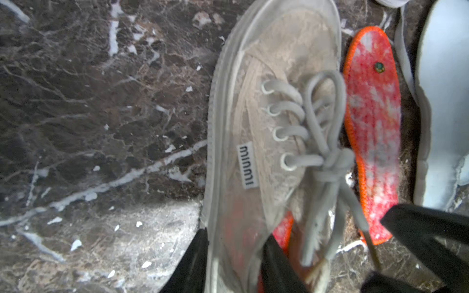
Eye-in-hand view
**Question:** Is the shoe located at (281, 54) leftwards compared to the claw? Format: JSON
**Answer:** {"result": false}

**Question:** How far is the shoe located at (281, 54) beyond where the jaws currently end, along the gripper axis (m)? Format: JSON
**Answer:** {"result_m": 0.063}

